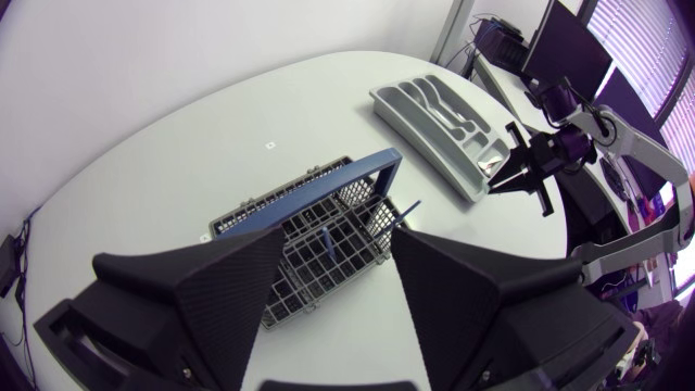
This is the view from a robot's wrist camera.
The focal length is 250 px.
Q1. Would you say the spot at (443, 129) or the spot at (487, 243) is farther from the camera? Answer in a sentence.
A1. The spot at (443, 129), it's more distant.

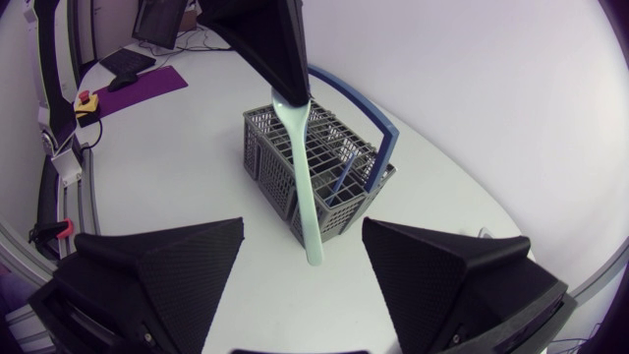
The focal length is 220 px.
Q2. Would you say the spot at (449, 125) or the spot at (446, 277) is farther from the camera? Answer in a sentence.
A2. The spot at (449, 125), it's more distant.

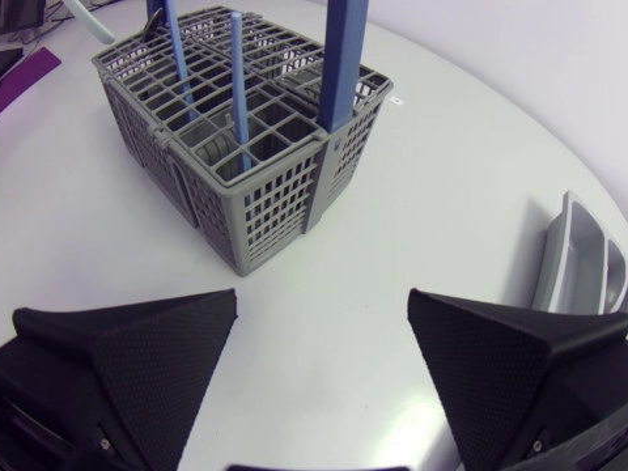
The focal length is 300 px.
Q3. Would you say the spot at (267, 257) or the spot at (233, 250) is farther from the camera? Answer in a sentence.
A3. The spot at (267, 257), it's more distant.

